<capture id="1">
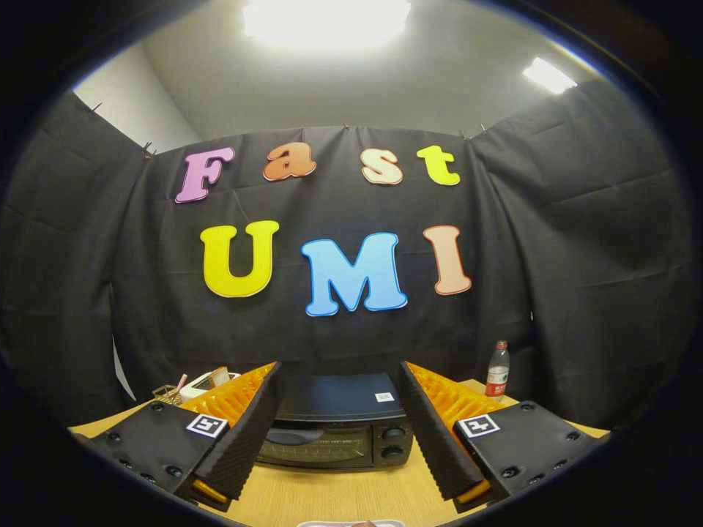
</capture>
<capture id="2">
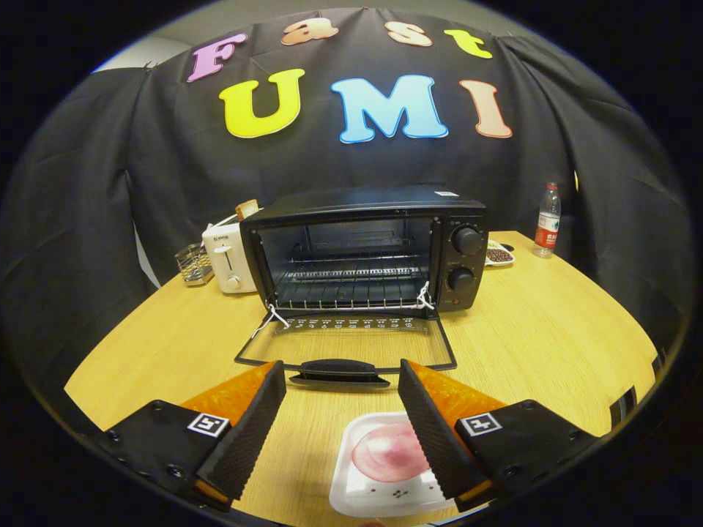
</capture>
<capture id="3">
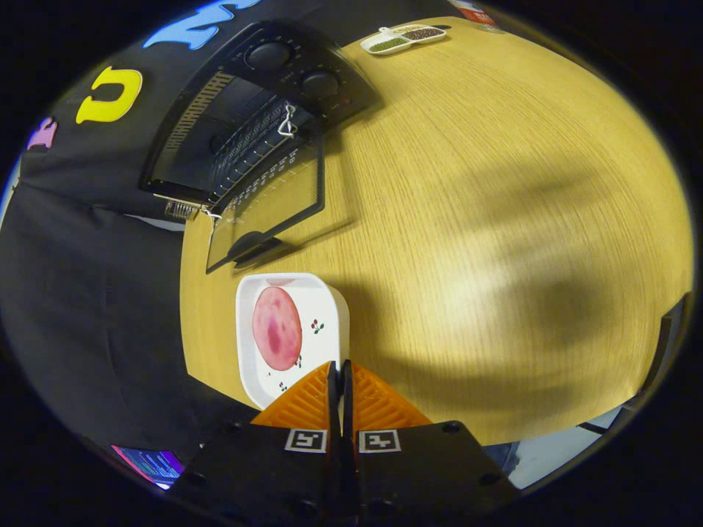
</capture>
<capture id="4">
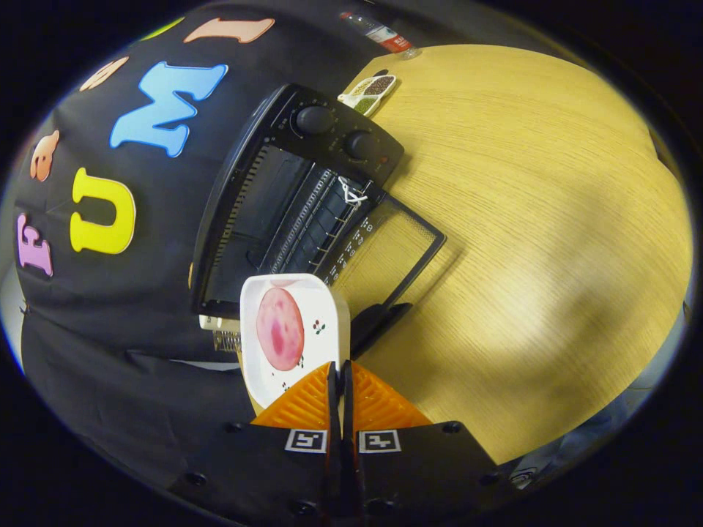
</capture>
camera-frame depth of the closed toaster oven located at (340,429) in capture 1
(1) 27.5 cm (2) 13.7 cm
(1) 27.5 cm
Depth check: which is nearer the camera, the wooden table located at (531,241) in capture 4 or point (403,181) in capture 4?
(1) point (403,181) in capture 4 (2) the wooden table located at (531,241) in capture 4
(2) the wooden table located at (531,241) in capture 4
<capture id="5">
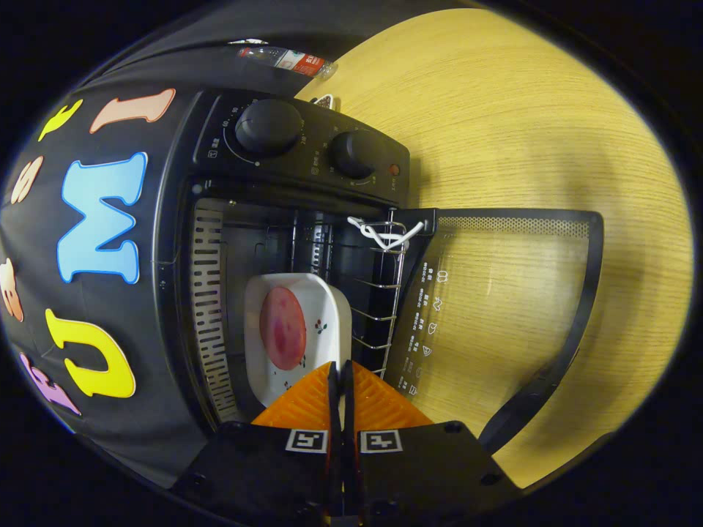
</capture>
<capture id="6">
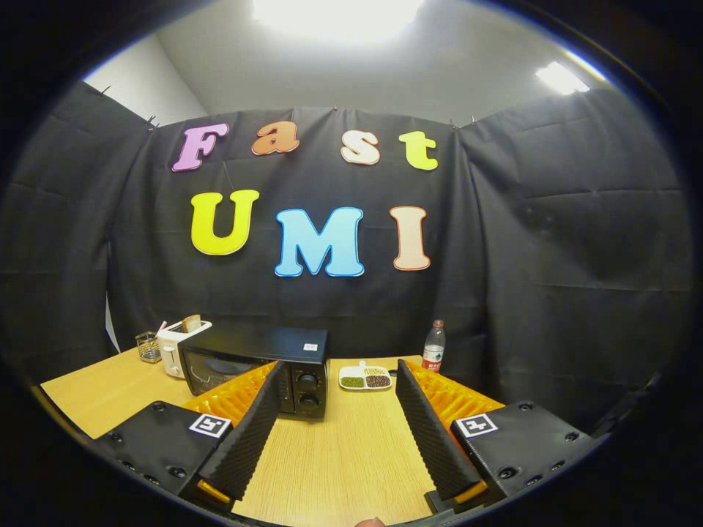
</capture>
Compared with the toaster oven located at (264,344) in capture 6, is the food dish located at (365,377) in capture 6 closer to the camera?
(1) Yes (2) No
(2) No
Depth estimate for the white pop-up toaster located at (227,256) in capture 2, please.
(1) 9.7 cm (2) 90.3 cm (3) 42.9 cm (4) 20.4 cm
(3) 42.9 cm
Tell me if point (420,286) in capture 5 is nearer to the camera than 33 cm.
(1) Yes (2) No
(1) Yes
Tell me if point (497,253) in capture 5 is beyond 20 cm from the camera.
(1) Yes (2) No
(2) No
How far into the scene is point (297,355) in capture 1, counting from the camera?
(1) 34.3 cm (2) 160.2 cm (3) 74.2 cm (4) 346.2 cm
(3) 74.2 cm
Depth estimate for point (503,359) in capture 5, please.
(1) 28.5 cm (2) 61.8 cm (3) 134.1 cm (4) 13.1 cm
(4) 13.1 cm
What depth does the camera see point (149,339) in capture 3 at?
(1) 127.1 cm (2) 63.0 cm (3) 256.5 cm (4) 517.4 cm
(2) 63.0 cm
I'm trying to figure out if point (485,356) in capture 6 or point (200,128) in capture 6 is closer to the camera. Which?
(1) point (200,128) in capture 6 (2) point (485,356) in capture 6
(2) point (485,356) in capture 6
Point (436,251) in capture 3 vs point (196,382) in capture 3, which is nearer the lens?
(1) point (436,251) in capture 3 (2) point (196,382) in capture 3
(1) point (436,251) in capture 3
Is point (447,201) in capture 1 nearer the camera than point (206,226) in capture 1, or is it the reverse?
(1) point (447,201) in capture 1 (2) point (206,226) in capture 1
(2) point (206,226) in capture 1
